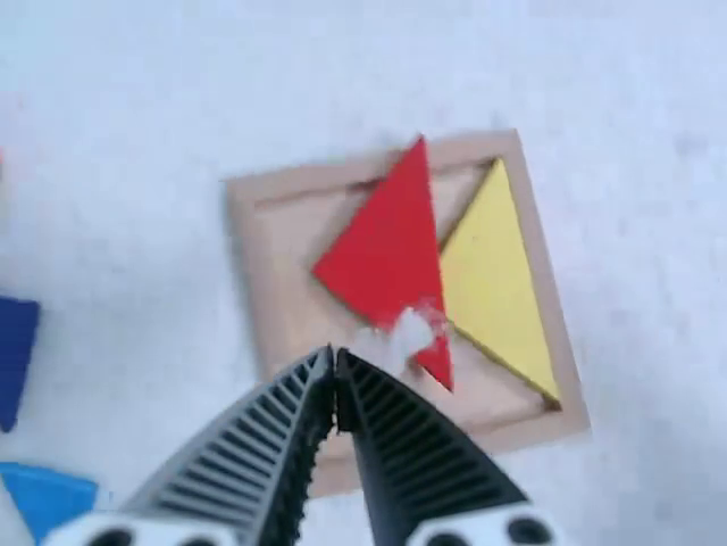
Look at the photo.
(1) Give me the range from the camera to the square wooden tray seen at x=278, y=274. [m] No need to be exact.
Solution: 0.21
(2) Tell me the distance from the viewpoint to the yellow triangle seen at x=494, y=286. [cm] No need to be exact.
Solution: 21
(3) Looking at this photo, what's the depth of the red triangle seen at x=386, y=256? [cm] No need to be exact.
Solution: 21
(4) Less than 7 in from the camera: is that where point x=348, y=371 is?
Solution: yes
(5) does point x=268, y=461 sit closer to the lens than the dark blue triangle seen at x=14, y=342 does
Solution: yes
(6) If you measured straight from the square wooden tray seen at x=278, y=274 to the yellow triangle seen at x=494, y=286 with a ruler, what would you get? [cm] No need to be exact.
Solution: 9
